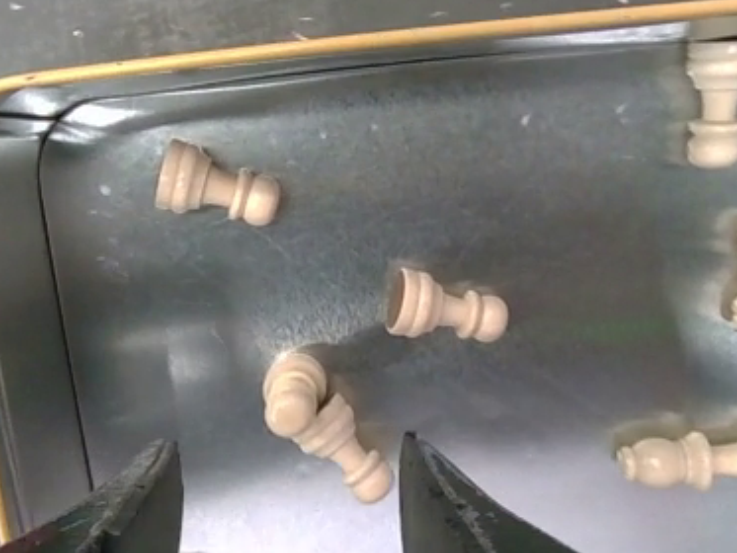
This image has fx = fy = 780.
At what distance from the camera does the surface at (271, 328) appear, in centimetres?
about 19.6 cm
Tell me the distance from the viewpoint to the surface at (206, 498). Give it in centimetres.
about 20.3 cm
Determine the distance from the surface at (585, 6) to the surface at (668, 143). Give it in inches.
about 1.5 in
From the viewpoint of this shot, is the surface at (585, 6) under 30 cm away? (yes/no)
yes
